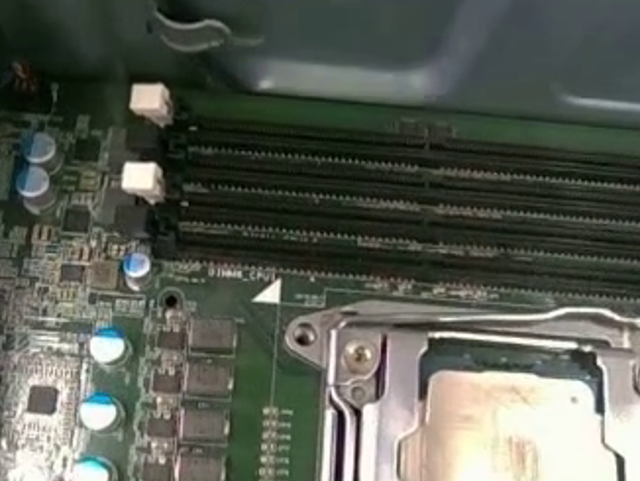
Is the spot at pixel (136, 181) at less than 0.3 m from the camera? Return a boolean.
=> true
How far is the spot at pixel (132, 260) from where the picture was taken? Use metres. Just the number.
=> 0.176
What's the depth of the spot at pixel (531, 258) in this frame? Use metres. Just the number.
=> 0.195
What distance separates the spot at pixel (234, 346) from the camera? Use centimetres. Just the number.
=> 17.4
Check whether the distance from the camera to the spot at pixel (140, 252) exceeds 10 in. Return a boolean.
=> false
